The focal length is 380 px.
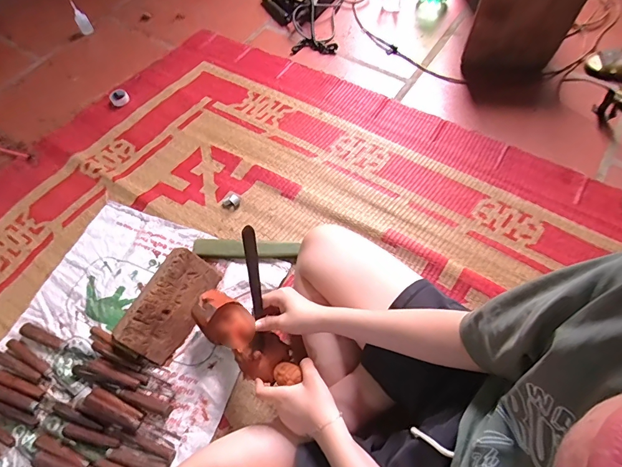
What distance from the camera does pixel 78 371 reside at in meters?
0.729

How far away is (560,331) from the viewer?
0.977ft

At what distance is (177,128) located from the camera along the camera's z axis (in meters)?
1.012

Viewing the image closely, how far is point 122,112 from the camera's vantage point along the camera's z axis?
1061 mm

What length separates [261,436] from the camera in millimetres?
544

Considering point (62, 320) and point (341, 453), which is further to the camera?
point (62, 320)

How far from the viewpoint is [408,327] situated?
50.8cm

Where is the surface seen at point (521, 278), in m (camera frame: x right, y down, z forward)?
(0.438, 0.093, 0.792)

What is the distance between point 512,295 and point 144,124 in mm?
984

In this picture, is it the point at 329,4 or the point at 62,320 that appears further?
the point at 329,4

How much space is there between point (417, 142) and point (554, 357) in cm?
75.1

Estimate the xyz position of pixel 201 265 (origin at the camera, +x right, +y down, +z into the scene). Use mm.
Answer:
(-224, 65, 775)

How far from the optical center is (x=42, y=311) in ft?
2.586

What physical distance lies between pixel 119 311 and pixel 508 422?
71.6 cm

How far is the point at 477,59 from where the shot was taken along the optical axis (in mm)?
1008

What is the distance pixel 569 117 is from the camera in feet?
3.327

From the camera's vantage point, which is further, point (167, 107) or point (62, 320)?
point (167, 107)

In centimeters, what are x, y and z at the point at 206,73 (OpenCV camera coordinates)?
(-30.5, -46.9, 109.9)

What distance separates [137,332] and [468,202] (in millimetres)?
755

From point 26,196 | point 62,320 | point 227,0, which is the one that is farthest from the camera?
point 227,0

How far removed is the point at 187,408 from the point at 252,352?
0.694ft

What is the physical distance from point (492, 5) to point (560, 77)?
1.123 feet

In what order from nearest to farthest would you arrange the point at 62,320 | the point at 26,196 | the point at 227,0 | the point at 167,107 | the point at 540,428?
the point at 540,428 → the point at 62,320 → the point at 26,196 → the point at 167,107 → the point at 227,0
